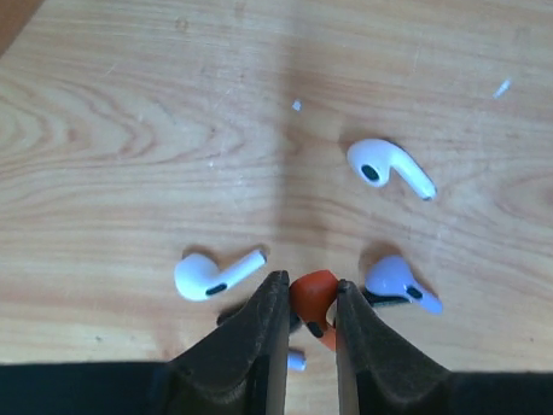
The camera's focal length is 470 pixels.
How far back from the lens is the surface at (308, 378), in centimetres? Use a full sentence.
The camera is separated from the surface at (308, 378) by 19.3 centimetres.
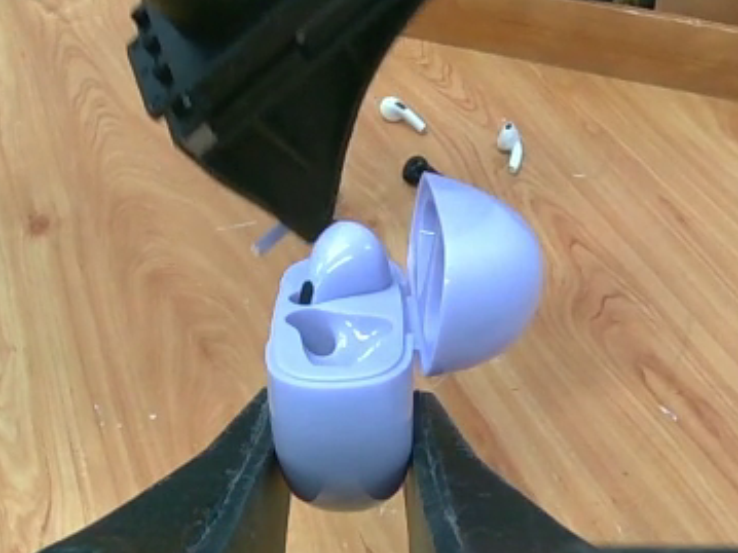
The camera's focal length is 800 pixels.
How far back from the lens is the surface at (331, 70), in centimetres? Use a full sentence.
The camera is separated from the surface at (331, 70) by 26.4 centimetres.
